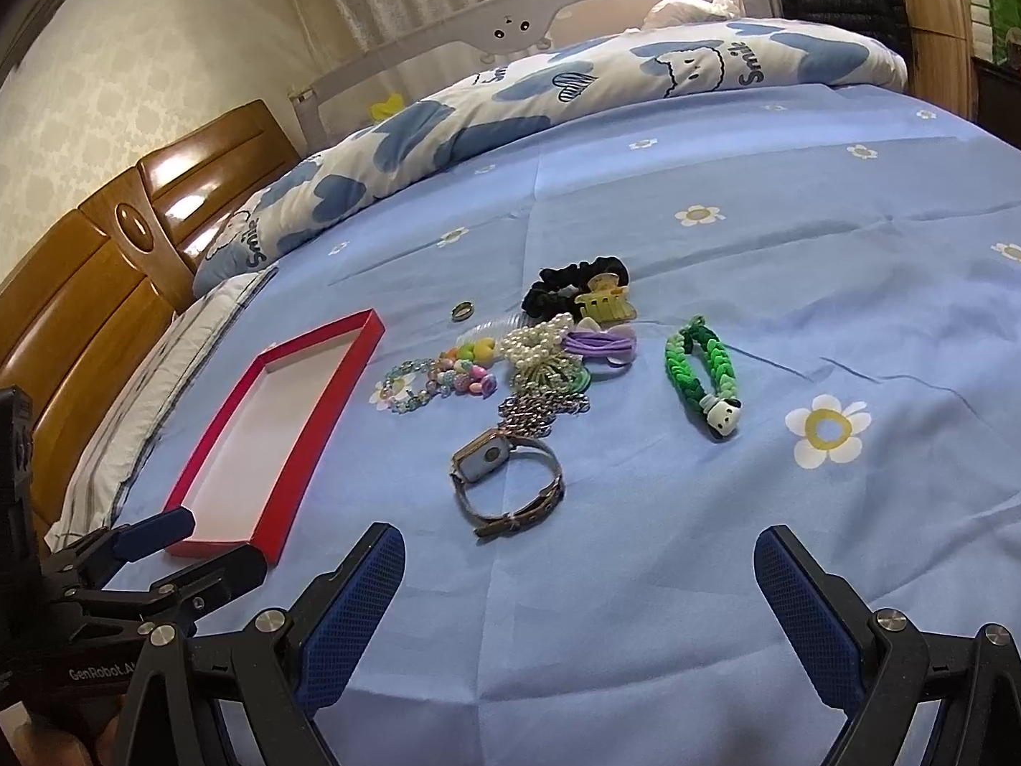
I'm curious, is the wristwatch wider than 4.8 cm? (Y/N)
Y
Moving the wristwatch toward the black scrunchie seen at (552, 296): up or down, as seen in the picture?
up
